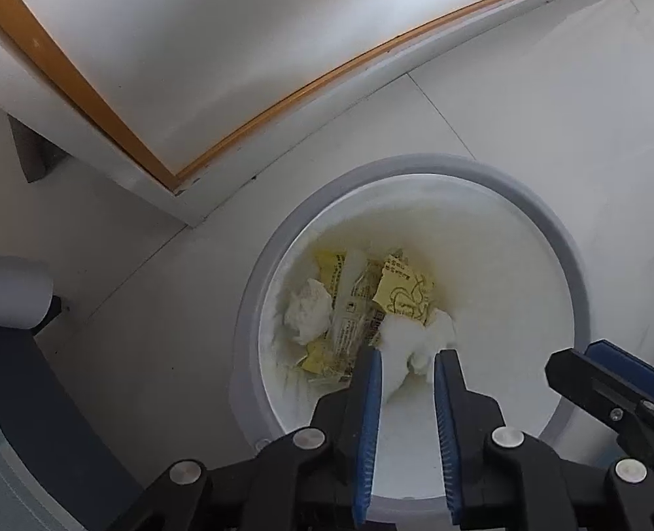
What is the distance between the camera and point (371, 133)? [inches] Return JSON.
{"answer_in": 16.1}
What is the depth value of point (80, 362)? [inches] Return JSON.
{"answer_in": 14.8}
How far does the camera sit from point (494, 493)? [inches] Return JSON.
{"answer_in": 2.3}
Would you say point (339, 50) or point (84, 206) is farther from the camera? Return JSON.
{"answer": "point (84, 206)"}
